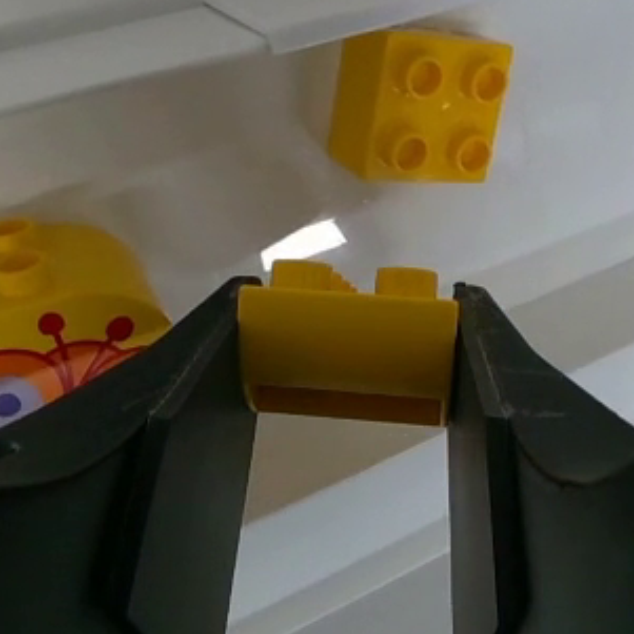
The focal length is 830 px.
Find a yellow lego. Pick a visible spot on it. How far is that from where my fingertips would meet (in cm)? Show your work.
Where the fingertips would meet: at (341, 300), depth ≈ 14.9 cm
Yellow lego: at (420, 95), depth ≈ 16.8 cm
Ahead = object depth - fingertip depth = 16.8 - 14.9 = 1.9 cm
Right of the fingertips ≈ 1.5 cm
Down from the fingertips ≈ -3.9 cm
Distance = √(ahead² + right² + down²) = √(1.9² + 1.5² + (-3.9)²) = 4.6 cm
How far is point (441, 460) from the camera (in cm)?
24.1
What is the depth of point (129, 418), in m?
0.085
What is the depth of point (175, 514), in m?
0.093
